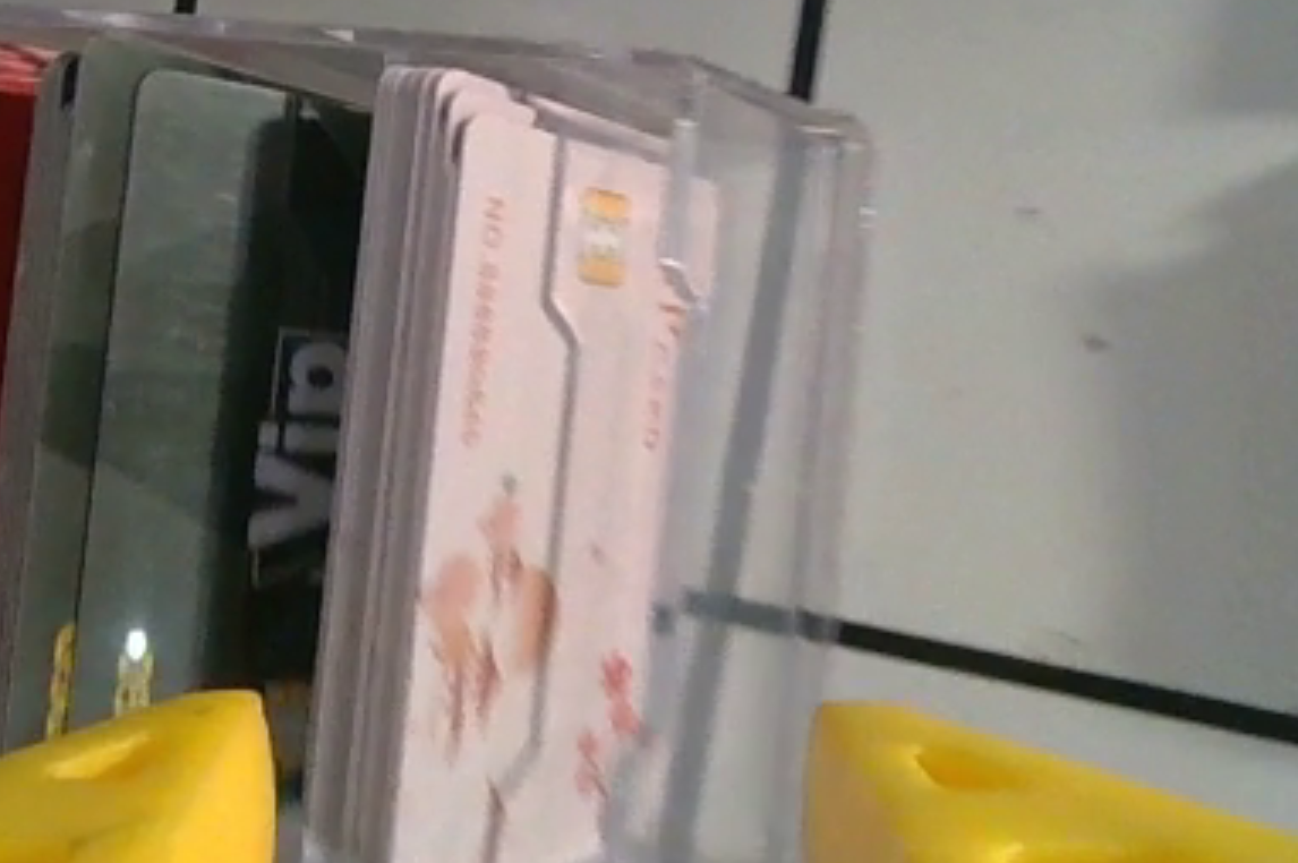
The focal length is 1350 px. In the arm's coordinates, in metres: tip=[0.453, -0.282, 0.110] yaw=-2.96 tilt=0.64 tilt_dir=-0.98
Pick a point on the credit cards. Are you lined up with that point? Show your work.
Credit cards: at (457, 477)
Where the gripper would land, going straight down: (731, 602)
Offset right in the image: about -0.022 m
Offset up in the image: about 0.018 m
Image right, in the arm's axes = (cos(yaw), sin(yaw)) = (cos(-2.96), sin(-2.96)) = (-0.984, -0.181)
Image up, in the arm's axes = (-sin(yaw), cos(yaw)) = (0.181, -0.984)
Move = offset right * image right + offset up * image up = -0.022 * (-0.984, -0.181) + 0.018 * (0.181, -0.984) = (0.025, -0.014) m
New position = tip + move = (0.453, -0.282) + (0.025, -0.014) = (0.478, -0.296) m
Length of the move = sqrt(0.025^2 + (-0.014)^2) = 0.029 m
Lined up (within 0.02 m)? 0.029 >= 0.02, so no
